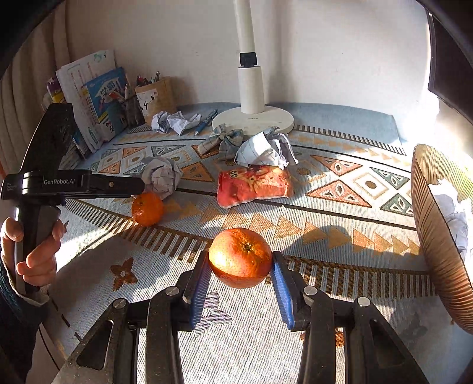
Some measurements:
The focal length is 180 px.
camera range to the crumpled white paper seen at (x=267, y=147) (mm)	183
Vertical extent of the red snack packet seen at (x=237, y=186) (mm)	22
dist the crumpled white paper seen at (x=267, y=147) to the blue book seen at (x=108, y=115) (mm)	507
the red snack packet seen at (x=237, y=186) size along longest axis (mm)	80
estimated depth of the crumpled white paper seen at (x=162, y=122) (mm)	334
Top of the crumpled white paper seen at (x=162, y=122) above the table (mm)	44
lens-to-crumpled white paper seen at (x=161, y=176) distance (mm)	199
